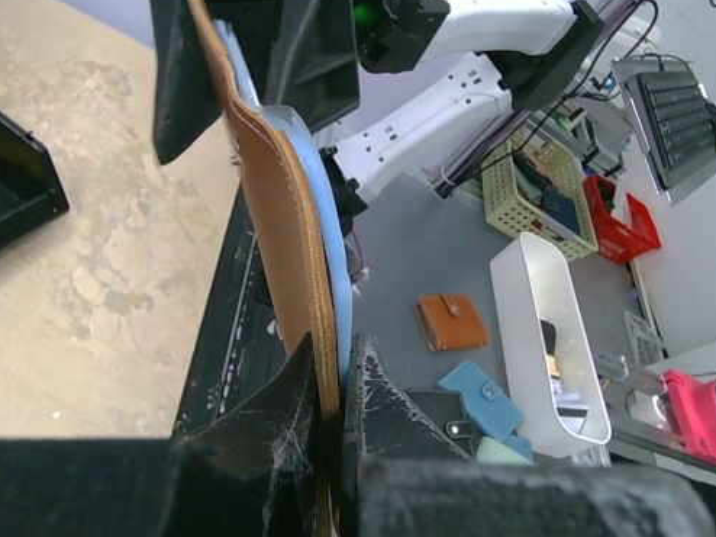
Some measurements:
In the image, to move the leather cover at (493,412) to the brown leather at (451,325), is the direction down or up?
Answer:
up
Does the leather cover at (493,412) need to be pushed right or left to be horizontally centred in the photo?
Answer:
left
